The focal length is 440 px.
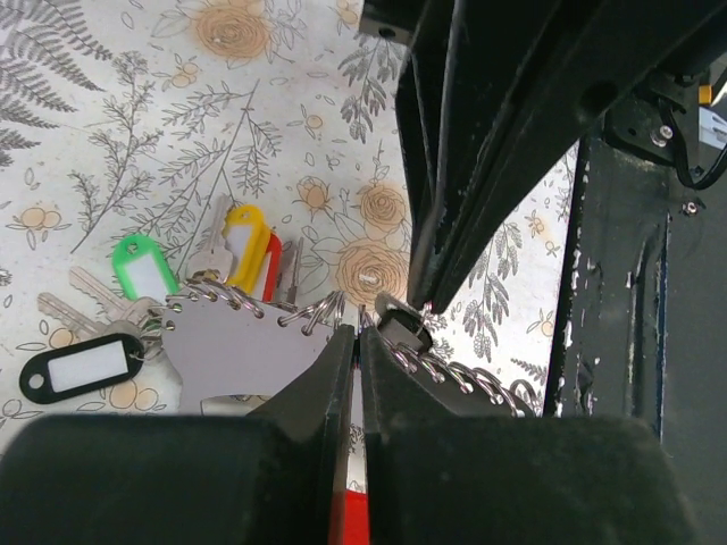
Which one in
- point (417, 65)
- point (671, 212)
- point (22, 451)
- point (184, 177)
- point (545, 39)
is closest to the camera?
point (22, 451)

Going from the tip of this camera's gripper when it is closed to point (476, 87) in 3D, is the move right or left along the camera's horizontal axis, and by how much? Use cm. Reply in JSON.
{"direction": "right", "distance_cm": 2.9}

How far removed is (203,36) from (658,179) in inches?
12.08

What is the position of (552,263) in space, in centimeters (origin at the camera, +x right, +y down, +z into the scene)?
(11.0, -0.9, 26.1)

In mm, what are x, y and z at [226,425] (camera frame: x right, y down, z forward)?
(-11, 11, 34)

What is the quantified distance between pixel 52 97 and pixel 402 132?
19.2cm

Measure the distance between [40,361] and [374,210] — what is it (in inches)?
6.70

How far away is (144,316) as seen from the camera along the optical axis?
0.199m

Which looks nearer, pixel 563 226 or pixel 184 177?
pixel 184 177

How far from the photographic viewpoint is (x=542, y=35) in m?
0.089

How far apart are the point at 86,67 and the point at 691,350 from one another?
14.81 inches

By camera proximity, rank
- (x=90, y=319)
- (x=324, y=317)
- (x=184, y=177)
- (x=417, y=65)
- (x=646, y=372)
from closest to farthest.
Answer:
1. (x=417, y=65)
2. (x=324, y=317)
3. (x=90, y=319)
4. (x=184, y=177)
5. (x=646, y=372)

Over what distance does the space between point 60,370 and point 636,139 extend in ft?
1.179

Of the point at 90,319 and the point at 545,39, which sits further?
the point at 90,319

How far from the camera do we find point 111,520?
0.029 m

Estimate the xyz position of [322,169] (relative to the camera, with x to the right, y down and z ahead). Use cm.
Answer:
(-2.5, -6.0, 24.6)

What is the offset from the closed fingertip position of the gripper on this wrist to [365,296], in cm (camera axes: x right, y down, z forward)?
(0.3, -0.9, 7.9)

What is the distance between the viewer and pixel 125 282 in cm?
20.1

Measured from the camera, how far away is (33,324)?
190 mm

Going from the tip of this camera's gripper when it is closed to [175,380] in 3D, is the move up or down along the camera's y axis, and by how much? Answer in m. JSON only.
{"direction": "down", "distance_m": 0.027}

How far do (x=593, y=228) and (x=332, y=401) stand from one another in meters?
0.248

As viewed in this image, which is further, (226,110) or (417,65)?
(226,110)

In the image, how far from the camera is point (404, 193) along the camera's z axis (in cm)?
25.3

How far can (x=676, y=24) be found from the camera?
0.269 feet

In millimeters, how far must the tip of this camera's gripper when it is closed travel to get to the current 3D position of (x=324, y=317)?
15

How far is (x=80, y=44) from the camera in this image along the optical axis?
0.237 meters

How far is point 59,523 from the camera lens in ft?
0.096
